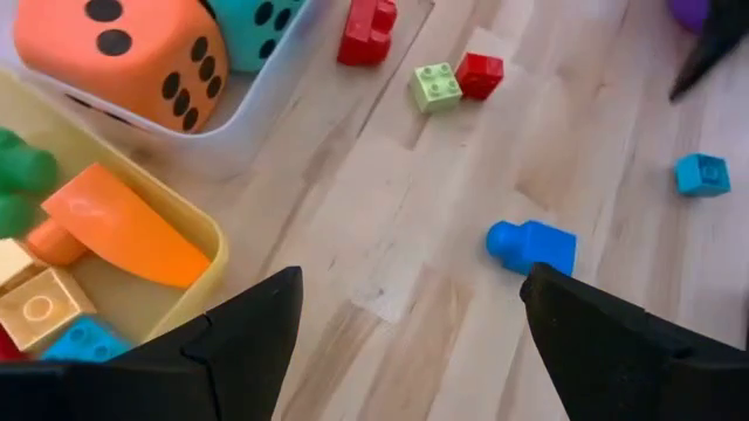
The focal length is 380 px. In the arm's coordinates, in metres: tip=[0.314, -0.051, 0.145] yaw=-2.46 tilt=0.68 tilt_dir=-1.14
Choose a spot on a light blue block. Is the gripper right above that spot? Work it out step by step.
Light blue block: pixel (703, 180)
Spot straight below the gripper: (347, 311)
Error right in the picture: about 0.306 m
Error up in the picture: about 0.110 m
Picture right, in the arm's axes = (cos(yaw), sin(yaw)) = (cos(-2.46), sin(-2.46)) = (-0.777, -0.630)
Picture up, in the arm's axes = (-sin(yaw), cos(yaw)) = (0.630, -0.777)
Move = error right * picture right + error up * picture up = 0.306 * (-0.777, -0.630) + 0.110 * (0.630, -0.777) = (-0.168, -0.278) m
Goal = tip + move = (0.314, -0.051) + (-0.168, -0.278) = (0.146, -0.329) m
Distance to move = sqrt((-0.168)^2 + (-0.278)^2) = 0.325 m
Lined up (within 0.02 m)? 0.325 >= 0.02, so no
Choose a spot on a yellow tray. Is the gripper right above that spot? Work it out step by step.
Yellow tray: pixel (144, 308)
Spot straight below the gripper: (347, 311)
Error right in the picture: about -0.128 m
Error up in the picture: about 0.001 m
Picture right, in the arm's axes = (cos(yaw), sin(yaw)) = (cos(-2.46), sin(-2.46)) = (-0.777, -0.630)
Picture up, in the arm's axes = (-sin(yaw), cos(yaw)) = (0.630, -0.777)
Move = error right * picture right + error up * picture up = -0.128 * (-0.777, -0.630) + 0.001 * (0.630, -0.777) = (0.100, 0.080) m
Goal = tip + move = (0.314, -0.051) + (0.100, 0.080) = (0.414, 0.029) m
Distance to move = sqrt(0.100^2 + 0.080^2) = 0.128 m
Lined up (within 0.02 m)? 0.128 >= 0.02, so no
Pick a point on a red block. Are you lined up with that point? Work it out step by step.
Red block: pixel (370, 46)
Spot straight below the gripper: (347, 311)
Error right in the picture: about 0.012 m
Error up in the picture: about 0.203 m
Picture right, in the arm's axes = (cos(yaw), sin(yaw)) = (cos(-2.46), sin(-2.46)) = (-0.777, -0.630)
Picture up, in the arm's axes = (-sin(yaw), cos(yaw)) = (0.630, -0.777)
Move = error right * picture right + error up * picture up = 0.012 * (-0.777, -0.630) + 0.203 * (0.630, -0.777) = (0.119, -0.165) m
Goal = tip + move = (0.314, -0.051) + (0.119, -0.165) = (0.433, -0.216) m
Distance to move = sqrt(0.119^2 + (-0.165)^2) = 0.203 m
Lined up (within 0.02 m)? 0.203 >= 0.02, so no
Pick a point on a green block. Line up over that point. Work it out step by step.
Green block: pixel (435, 88)
Spot straight below the gripper: (347, 311)
Error right in the picture: about 0.066 m
Error up in the picture: about 0.173 m
Picture right, in the arm's axes = (cos(yaw), sin(yaw)) = (cos(-2.46), sin(-2.46)) = (-0.777, -0.630)
Picture up, in the arm's axes = (-sin(yaw), cos(yaw)) = (0.630, -0.777)
Move = error right * picture right + error up * picture up = 0.066 * (-0.777, -0.630) + 0.173 * (0.630, -0.777) = (0.058, -0.176) m
Goal = tip + move = (0.314, -0.051) + (0.058, -0.176) = (0.372, -0.227) m
Distance to move = sqrt(0.058^2 + (-0.176)^2) = 0.185 m
Lined up to begin with (within 0.02 m)? 0.185 >= 0.02, so no
